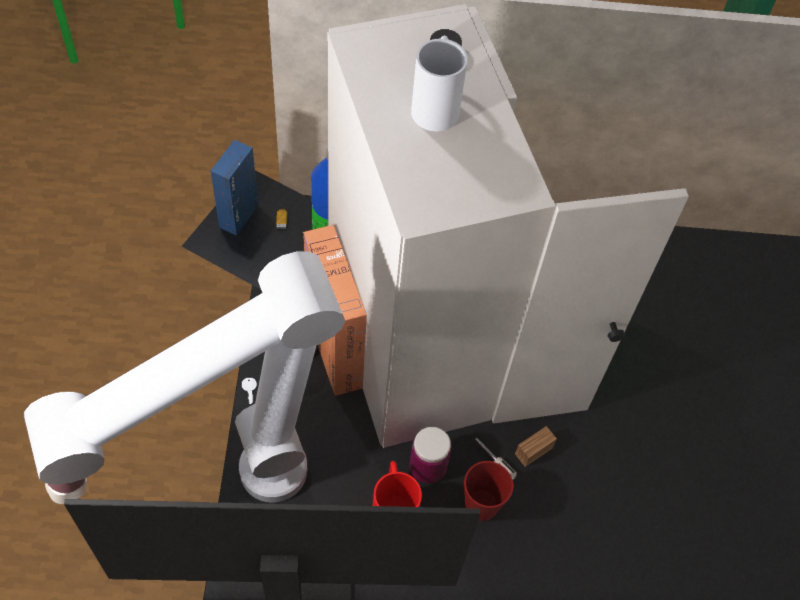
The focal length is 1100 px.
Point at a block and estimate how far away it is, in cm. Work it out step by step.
Location: (535, 446)
Edges: (518, 458), (552, 434)
Span in the image = √((552 - 518)² + (458 - 434)²) = 42 px
Physical span ≈ 7.7 cm
Depth = focal length · physical span / span in the image = 1100 · 7.7 / 42 = 201.7 cm
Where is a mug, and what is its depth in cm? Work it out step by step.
Location: (438, 91)
Edges: (435, 130), (444, 36)
Span in the image = √((444 - 435)² + (130 - 36)²) = 94 px
Physical span ≈ 12.8 cm
Depth = focal length · physical span / span in the image = 1100 · 12.8 / 94 = 149.8 cm
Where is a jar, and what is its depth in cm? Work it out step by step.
Location: (430, 455)
Edges: (411, 451), (448, 458)
Span in the image = √((448 - 411)² + (458 - 451)²) = 38 px
Physical span ≈ 6.6 cm
Depth = focal length · physical span / span in the image = 1100 · 6.6 / 38 = 191.1 cm
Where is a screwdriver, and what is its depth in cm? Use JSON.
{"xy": [498, 459], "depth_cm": 200.7}
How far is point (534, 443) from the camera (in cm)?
200.1
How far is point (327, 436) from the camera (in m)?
2.03
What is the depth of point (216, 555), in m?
1.64
